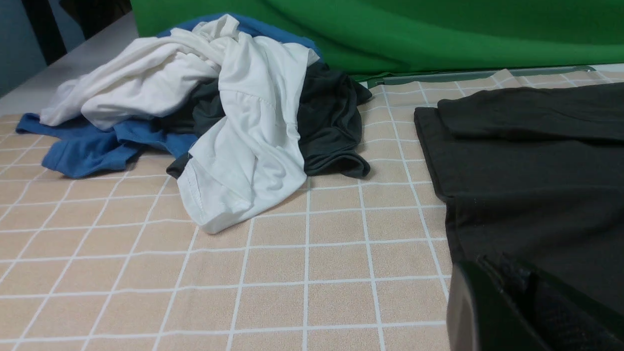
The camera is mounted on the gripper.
How far away does point column 64, row 102 sit from the point where this was shot in mm? Digits only. 526
How far away does point column 604, row 144 sit from the point where this was shot in mm? Digits only. 436
How far away does point column 34, row 162 sit from the point where this was shot in mm? Digits only. 493
How far away does point column 417, row 194 sit from the point where this was shot in mm? Digits only. 392
How far away does point column 549, row 211 sit from the point where this was shot in mm? Digits only. 348
How far away does point column 32, row 48 sit from the point where this was shot in mm? Digits only. 1047
Could you tell me how far apart point column 417, row 194 and point column 604, row 144 really are in mm? Digits only. 202
